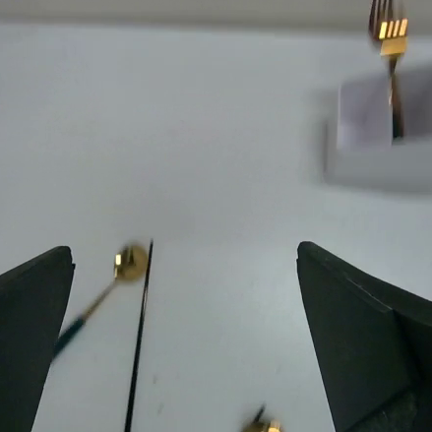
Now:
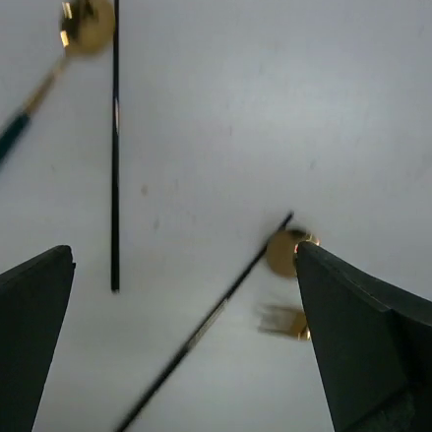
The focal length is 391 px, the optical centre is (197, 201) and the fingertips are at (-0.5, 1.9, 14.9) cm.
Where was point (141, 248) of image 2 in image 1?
[147, 427]
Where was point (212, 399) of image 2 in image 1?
out of view
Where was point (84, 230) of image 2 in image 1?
[106, 408]
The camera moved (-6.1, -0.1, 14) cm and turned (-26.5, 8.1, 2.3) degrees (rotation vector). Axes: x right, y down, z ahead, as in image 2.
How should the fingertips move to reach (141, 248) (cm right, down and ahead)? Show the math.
In image 1: (147, 427)
Lens distortion: small
Without the rotation = (147, 427) rotated by (26.5, -8.1, -2.3) degrees = (104, 230)
Shift in x = 104 − 141 = -37 px
Pixels from centre = 104 − 197 = -93 px
Depth = (focal length × move right − pixels from centre × move ahead) ÷ shift = (391 × (-6.1) − (-93) × 14) ÷ (-37) = (-2385.1 − (-1302)) ÷ (-37) = -1083.1 ÷ (-37) = 29.3 cm
Right of the camera = (x − centre x) × depth ÷ focal length = (141 − 197) × 29.3 ÷ 391 = -4.2 cm
Down from the camera = (y − centre y) × depth ÷ focal length = (248 − 201) × 29.3 ÷ 391 = 3.5 cm
Offset = (right, down, depth) − fingertips = (-4.2, 3.5, 29.3) − (-0.5, 1.9, 14.9) = (-3.7, 1.6, 14.4) cm
Between the fingers? no
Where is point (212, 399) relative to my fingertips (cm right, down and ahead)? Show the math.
In image 1: out of view, so can't triangulate
Depth by eye ≈ 31.0 cm
Right of the camera = (x − centre x) × depth ÷ focal length = (212 − 197) × 31.0 ÷ 391 = 1.2 cm
Down from the camera = (y − centre y) × depth ÷ focal length = (399 − 201) × 31.0 ÷ 391 = 15.7 cm
Offset = (right, down, depth) − fingertips = (1.2, 15.7, 31.0) − (-0.5, 1.9, 14.9) = (1.7, 13.8, 16.1) cm
Between the fingers? no
